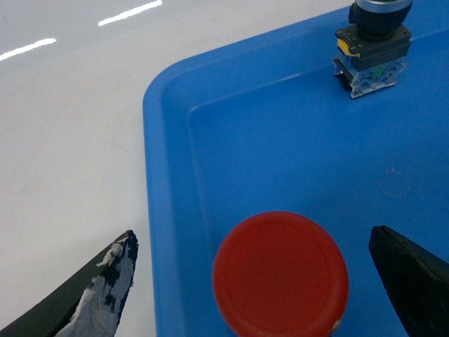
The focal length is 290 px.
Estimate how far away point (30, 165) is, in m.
0.232
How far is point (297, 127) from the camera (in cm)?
19.5
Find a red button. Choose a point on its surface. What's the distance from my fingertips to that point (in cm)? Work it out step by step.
Where the fingertips would meet: pixel (254, 240), depth: about 10.0 cm
Red button: pixel (280, 276), depth: about 7.9 cm
Forward = object depth - fingertip depth = 7.9 - 10.0 = -2.1 cm
Right of the fingertips: about 0.5 cm
Down from the fingertips: about 0.5 cm
Distance = sqrt(forward^2 + right^2 + down^2) = sqrt((-2.1)^2 + 0.5^2 + 0.5^2) = 2.2 cm
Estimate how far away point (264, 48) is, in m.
0.203
